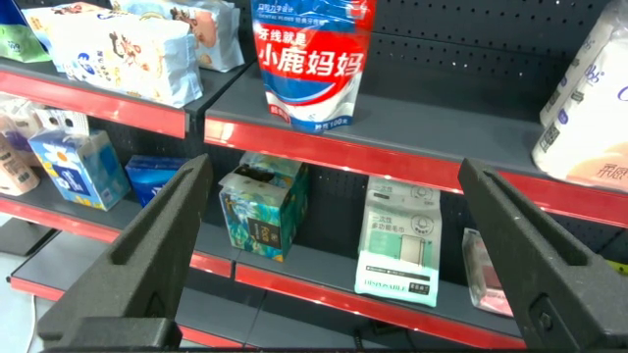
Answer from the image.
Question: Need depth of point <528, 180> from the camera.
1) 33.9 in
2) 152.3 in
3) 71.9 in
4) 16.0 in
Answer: 4

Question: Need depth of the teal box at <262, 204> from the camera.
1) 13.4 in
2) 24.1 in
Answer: 2

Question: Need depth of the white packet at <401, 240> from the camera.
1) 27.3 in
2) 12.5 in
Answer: 1

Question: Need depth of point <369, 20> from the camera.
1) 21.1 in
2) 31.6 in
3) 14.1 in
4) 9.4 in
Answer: 3

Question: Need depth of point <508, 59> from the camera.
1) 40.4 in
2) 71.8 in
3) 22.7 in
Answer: 3

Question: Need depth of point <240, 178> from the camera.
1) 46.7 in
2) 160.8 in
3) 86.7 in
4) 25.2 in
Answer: 4

